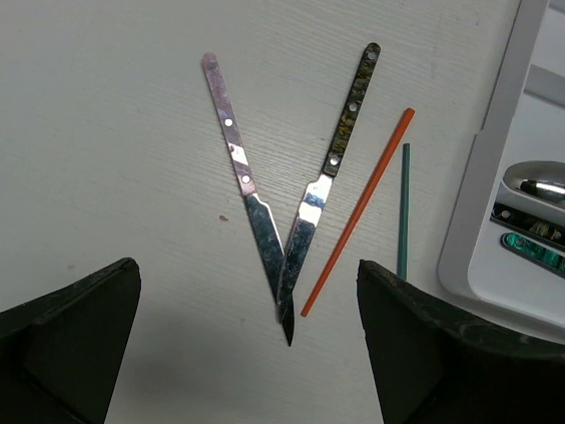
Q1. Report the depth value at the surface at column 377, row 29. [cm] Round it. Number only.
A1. 33

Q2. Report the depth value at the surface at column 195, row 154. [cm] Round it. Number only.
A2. 31

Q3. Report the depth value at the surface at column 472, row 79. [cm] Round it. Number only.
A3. 34

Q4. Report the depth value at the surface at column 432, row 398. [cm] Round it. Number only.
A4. 8

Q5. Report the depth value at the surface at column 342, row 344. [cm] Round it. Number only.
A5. 31

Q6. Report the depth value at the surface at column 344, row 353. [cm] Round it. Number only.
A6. 31

